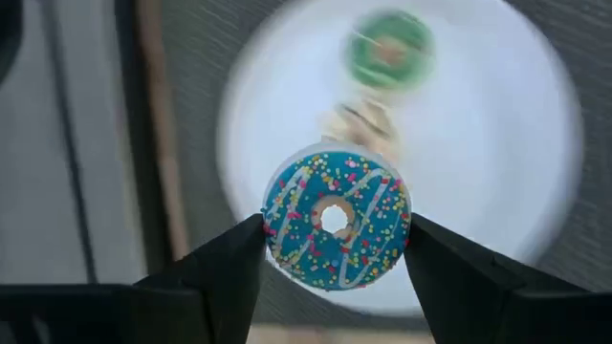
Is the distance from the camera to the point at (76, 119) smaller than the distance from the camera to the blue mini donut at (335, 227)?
No.
